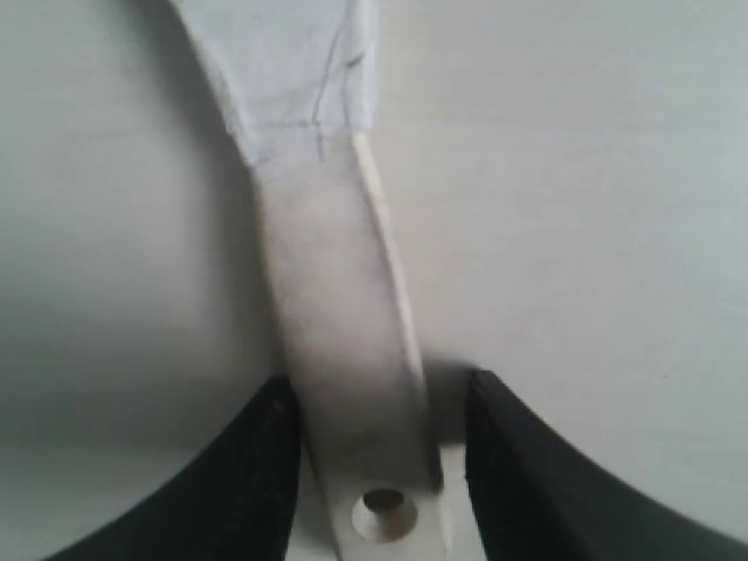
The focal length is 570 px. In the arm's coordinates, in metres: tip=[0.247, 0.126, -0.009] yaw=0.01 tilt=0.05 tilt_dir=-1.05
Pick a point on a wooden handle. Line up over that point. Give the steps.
Wooden handle: pixel (340, 304)
Spot straight below the gripper: (379, 420)
Gap right in the image ≈ -0.009 m
Gap up in the image ≈ 0.031 m
Image right, in the arm's axes = (cos(yaw), sin(yaw)) = (cos(0.01), sin(0.01)) = (1.000, 0.010)
Image up, in the arm's axes = (-sin(yaw), cos(yaw)) = (-0.010, 1.000)
Move = gap right × image right + gap up × image up = -0.009 × (1.000, 0.010) + 0.031 × (-0.010, 1.000) = (-0.009, 0.031) m
Target = tip + move = (0.247, 0.126) + (-0.009, 0.031) = (0.238, 0.157) m
Length of the move = √((-0.009)² + 0.031²) = 0.032 m
Lined up to begin with (within 0.02 m)? 0.032 ≥ 0.02, so no
